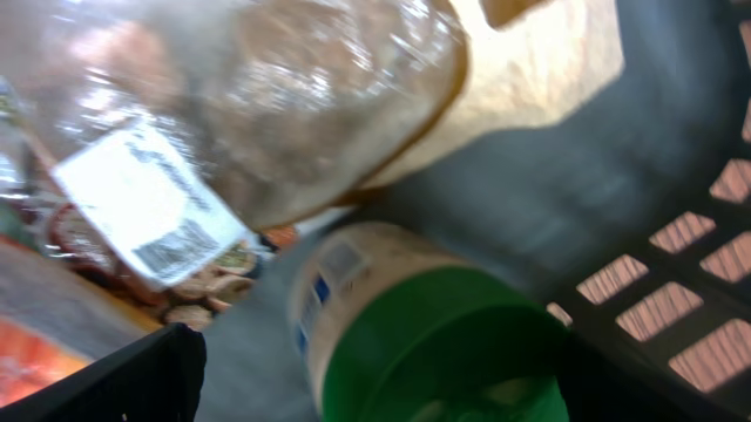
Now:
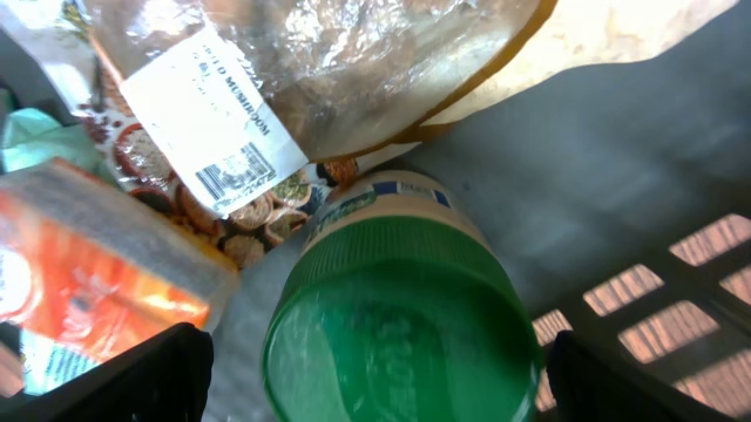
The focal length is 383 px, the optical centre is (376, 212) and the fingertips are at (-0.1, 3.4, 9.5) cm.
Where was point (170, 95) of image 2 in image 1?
[105, 179]
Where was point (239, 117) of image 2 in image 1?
[177, 197]
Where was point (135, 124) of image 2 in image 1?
[70, 204]
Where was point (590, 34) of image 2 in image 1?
[500, 103]
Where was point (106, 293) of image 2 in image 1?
[19, 374]
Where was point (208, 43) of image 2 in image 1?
[141, 133]
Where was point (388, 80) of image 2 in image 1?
[323, 154]
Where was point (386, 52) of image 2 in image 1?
[318, 130]
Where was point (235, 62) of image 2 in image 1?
[169, 148]
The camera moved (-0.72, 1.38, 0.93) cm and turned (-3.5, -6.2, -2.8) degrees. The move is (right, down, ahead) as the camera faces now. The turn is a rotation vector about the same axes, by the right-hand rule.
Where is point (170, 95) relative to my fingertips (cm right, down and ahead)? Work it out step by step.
Match in image 1: (105, 179)
Lens distortion: small
With the camera's turn undone = (105, 179) rotated by (3.5, 6.2, 2.8) degrees = (163, 147)
Shift in y = 147 - 95 = 52 px
Pixels from centre = 147 - 212 = -65 px
Depth = (focal length * move down - pixels from centre * move ahead) / shift = (383 * 1.38 - (-65) * 0.93) / 52 = (528.54 - (-60.45)) / 52 = 588.99 / 52 = 11.3 cm
Right of the camera = (x - centre x) * depth / focal length = (170 - 376) * 11.3 / 383 = -6.1 cm
Down from the camera = (y - centre y) * depth / focal length = (95 - 212) * 11.3 / 383 = -3.5 cm
From the fingertips = (right, down, depth) - fingertips = (-6.1, -3.5, 11.3) - (-0.1, 3.4, 9.5) = (-6.0, -6.9, 1.8) cm
Is that point where the fingertips would close? no
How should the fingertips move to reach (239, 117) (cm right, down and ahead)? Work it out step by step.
Match in image 1: (177, 197)
Lens distortion: small
With the camera's turn undone = (177, 197) rotated by (3.5, 6.2, 2.8) degrees = (228, 166)
Shift in y = 166 - 117 = 49 px
Pixels from centre = 166 - 212 = -46 px
Depth = (focal length * move down - pixels from centre * move ahead) / shift = (383 * 1.38 - (-46) * 0.93) / 49 = (528.54 - (-42.78)) / 49 = 571.32 / 49 = 11.7 cm
Right of the camera = (x - centre x) * depth / focal length = (239 - 376) * 11.7 / 383 = -4.2 cm
Down from the camera = (y - centre y) * depth / focal length = (117 - 212) * 11.7 / 383 = -2.9 cm
From the fingertips = (right, down, depth) - fingertips = (-4.2, -2.9, 11.7) - (-0.1, 3.4, 9.5) = (-4.1, -6.3, 2.2) cm
Is that point where the fingertips would close? no
